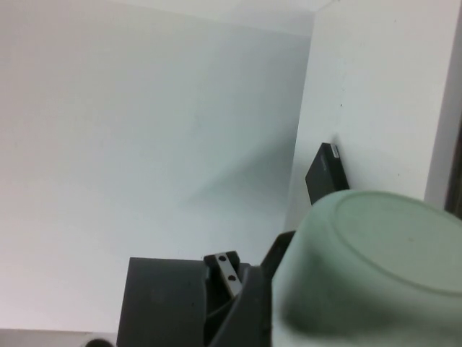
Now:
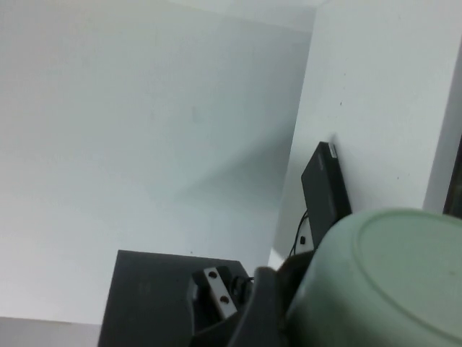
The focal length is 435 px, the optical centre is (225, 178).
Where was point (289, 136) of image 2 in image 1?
[291, 139]
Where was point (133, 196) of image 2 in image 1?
[141, 204]
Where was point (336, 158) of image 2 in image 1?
[339, 158]
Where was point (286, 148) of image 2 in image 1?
[290, 151]
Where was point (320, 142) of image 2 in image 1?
[323, 143]
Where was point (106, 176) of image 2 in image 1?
[114, 185]
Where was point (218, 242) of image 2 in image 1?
[226, 246]
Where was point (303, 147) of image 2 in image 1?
[306, 150]
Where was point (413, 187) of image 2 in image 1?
[414, 182]
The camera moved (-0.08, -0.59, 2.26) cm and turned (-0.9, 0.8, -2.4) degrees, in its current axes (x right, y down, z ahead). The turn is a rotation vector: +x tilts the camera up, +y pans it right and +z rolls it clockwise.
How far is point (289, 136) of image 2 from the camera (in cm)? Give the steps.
In image 1: (291, 139)
Lens distortion: small
Without the rotation = (291, 139) rotated by (0.9, -0.8, 2.4) degrees = (287, 135)
Shift in x = 287 - 289 = -2 px, too small to triangulate
Depth by eye: about 129.5 cm
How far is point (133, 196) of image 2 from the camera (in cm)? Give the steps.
In image 1: (141, 204)
Lens distortion: small
Without the rotation = (141, 204) rotated by (0.9, -0.8, 2.4) degrees = (134, 194)
Shift in y = 194 - 196 = -2 px, too small to triangulate
Depth by eye: about 125.5 cm
